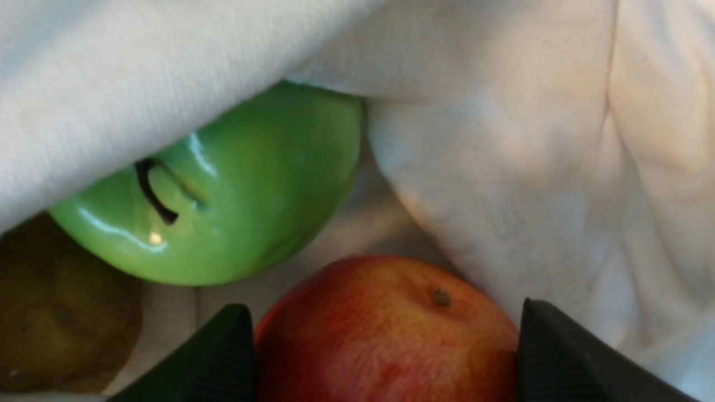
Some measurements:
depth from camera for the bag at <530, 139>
around 14.0 centimetres
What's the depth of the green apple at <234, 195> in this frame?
around 9.6 centimetres
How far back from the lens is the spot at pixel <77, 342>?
around 11.7 centimetres
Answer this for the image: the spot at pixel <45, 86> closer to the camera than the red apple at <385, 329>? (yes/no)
yes
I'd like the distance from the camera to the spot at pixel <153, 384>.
around 8.2 centimetres
